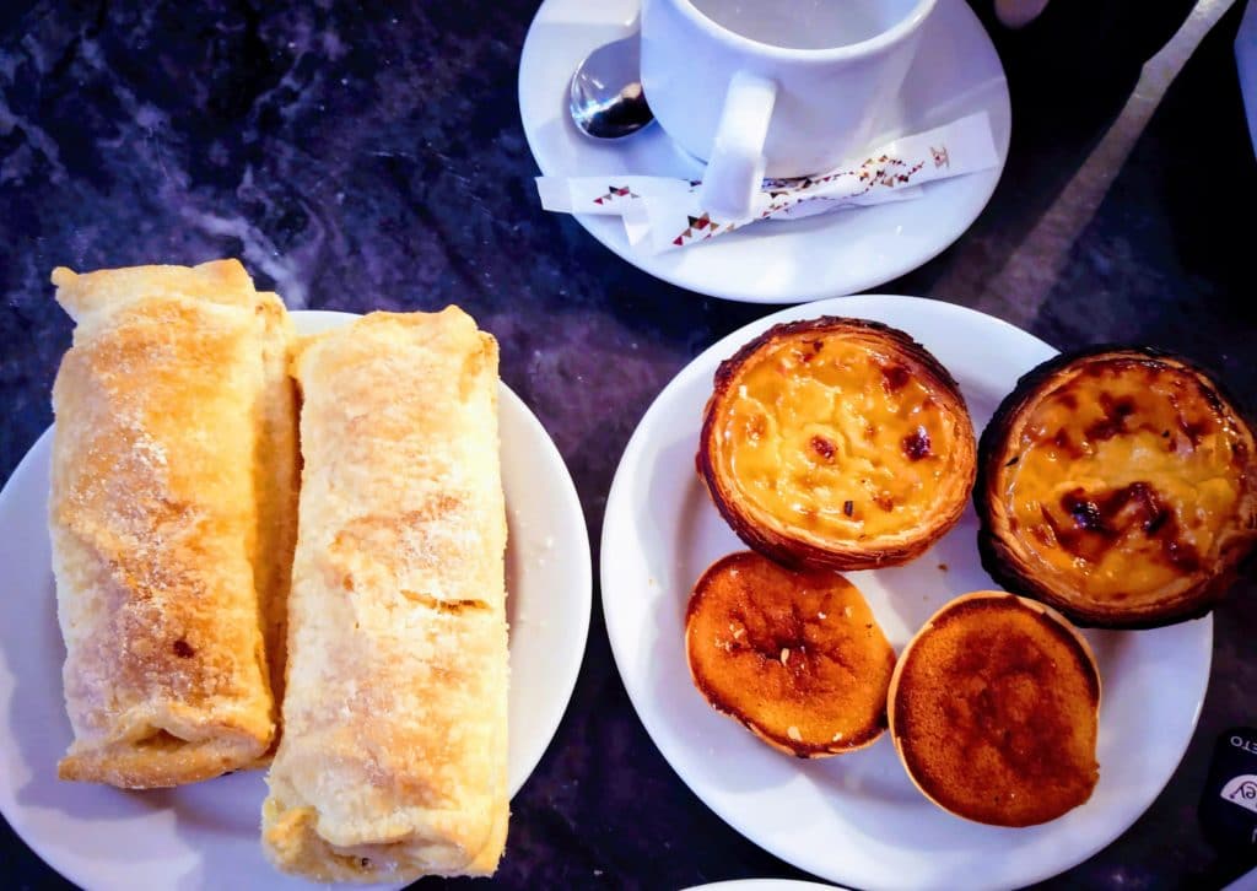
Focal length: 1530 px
Q: Let's figure out how wide the second pastry roll at (x=394, y=609) is.
A: 5.6cm
Q: How far does the second pastry roll at (x=394, y=609) lie from the point of view of this shot?
A: 40.0cm
Q: Camera-to-cup handle range?
A: 41.2cm
